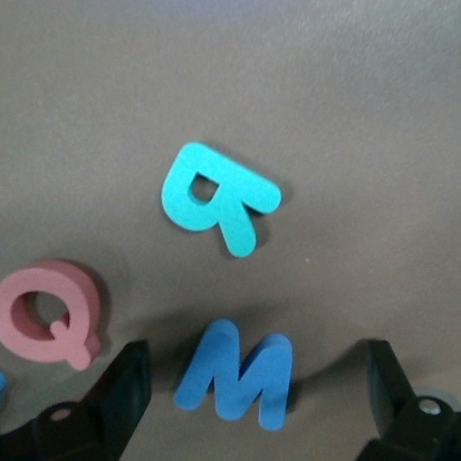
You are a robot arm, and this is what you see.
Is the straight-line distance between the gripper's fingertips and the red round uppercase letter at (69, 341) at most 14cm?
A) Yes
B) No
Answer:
A) Yes
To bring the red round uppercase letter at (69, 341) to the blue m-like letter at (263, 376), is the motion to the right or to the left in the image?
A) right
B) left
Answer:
A) right
